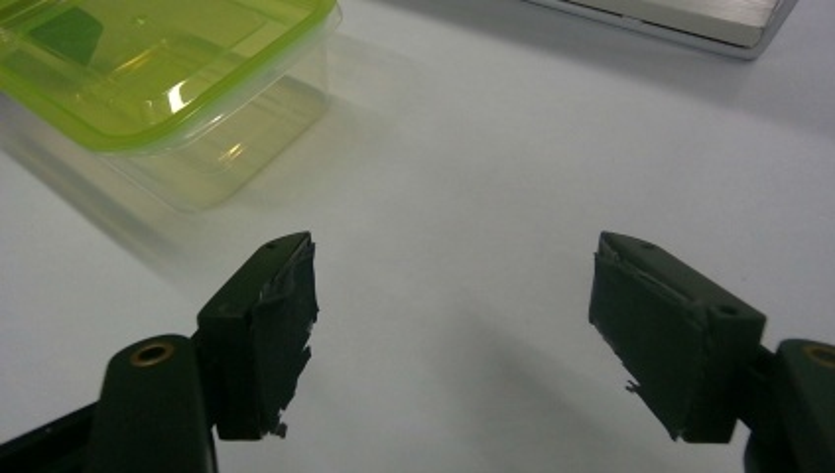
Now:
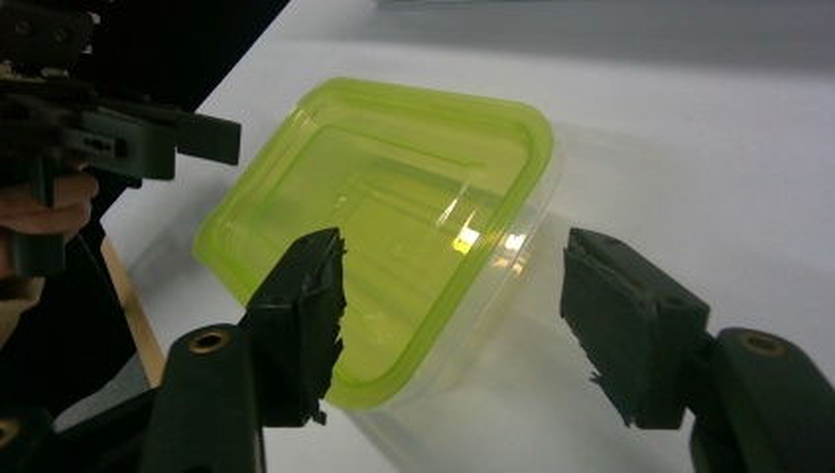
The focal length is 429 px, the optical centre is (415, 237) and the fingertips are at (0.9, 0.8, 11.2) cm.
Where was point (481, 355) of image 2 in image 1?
[251, 184]
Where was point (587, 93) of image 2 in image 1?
[387, 26]
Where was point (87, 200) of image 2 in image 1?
out of view
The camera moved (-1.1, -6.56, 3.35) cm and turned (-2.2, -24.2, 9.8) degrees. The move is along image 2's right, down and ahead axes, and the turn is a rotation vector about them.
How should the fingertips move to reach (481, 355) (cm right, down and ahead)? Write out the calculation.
Match in image 1: (251, 184)
Lens distortion: small
Without the rotation = (251, 184) rotated by (2.2, 24.2, -9.8) degrees = (431, 183)
Parallax in y = 183 - 355 = -172 px
Pixels from centre = 183 - 237 = -54 px
Depth = (focal length * move down - pixels from centre * move ahead) / parallax = (429 * (-6.56) - (-54) * 3.35) / (-172) = (-2814.24 - (-180.9)) / (-172) = -2633.34 / (-172) = 15.3 cm
Right of the camera = (x - centre x) * depth / focal length = (481 - 415) * 15.3 / 429 = 2.4 cm
Down from the camera = (y - centre y) * depth / focal length = (355 - 237) * 15.3 / 429 = 4.2 cm
From the fingertips = (right, down, depth) - fingertips = (2.4, 4.2, 15.3) - (0.9, 0.8, 11.2) = (1.5, 3.4, 4.1) cm
If I closed now, would that point be between the fingertips? no
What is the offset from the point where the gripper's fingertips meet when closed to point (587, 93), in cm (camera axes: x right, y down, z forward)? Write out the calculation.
Match in image 1: (387, 26)
Lens distortion: small
Without the rotation = (387, 26) rotated by (2.2, 24.2, -9.8) degrees = (534, -13)
Parallax in y = -13 - 93 = -106 px
Pixels from centre = -13 - 237 = -250 px
Depth = (focal length * move down - pixels from centre * move ahead) / parallax = (429 * (-6.56) - (-250) * 3.35) / (-106) = (-2814.24 - (-837.5)) / (-106) = -1976.74 / (-106) = 18.6 cm
Right of the camera = (x - centre x) * depth / focal length = (587 - 415) * 18.6 / 429 = 7.5 cm
Down from the camera = (y - centre y) * depth / focal length = (93 - 237) * 18.6 / 429 = -6.2 cm
From the fingertips = (right, down, depth) - fingertips = (7.5, -6.2, 18.6) - (0.9, 0.8, 11.2) = (6.6, -7.0, 7.4) cm
If I closed now, would that point be between the fingertips? no
